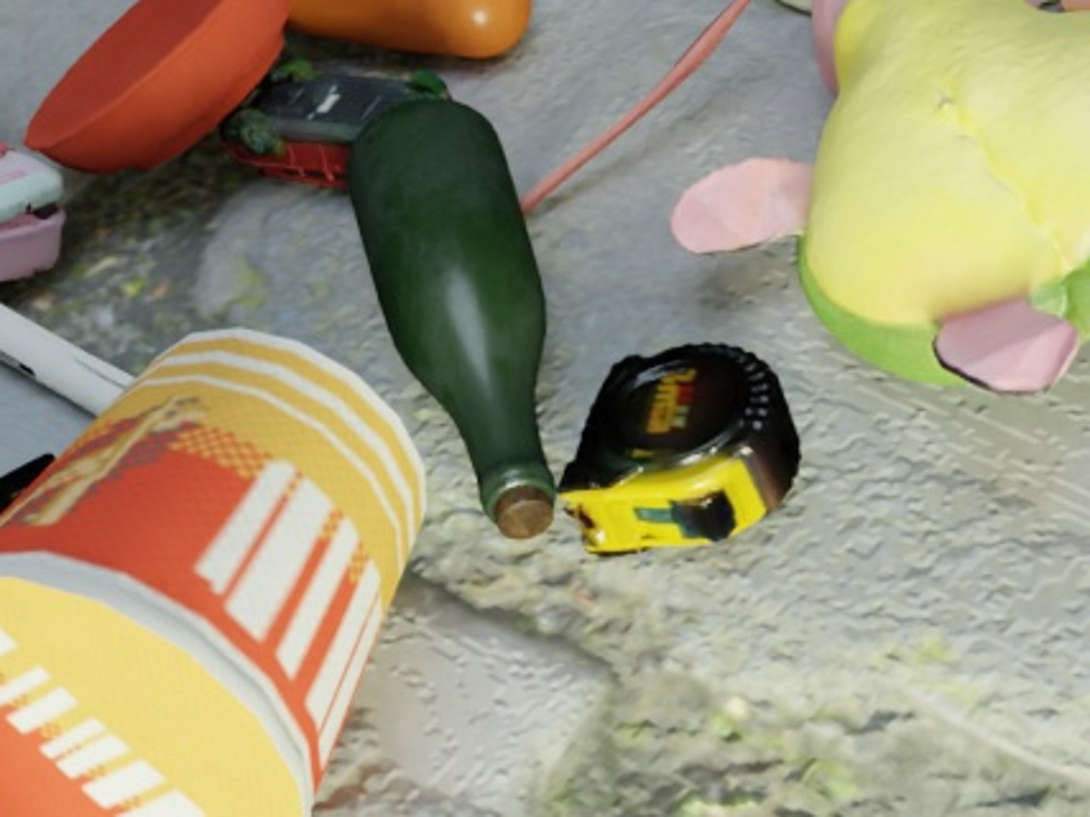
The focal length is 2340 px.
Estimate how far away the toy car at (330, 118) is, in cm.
84.7
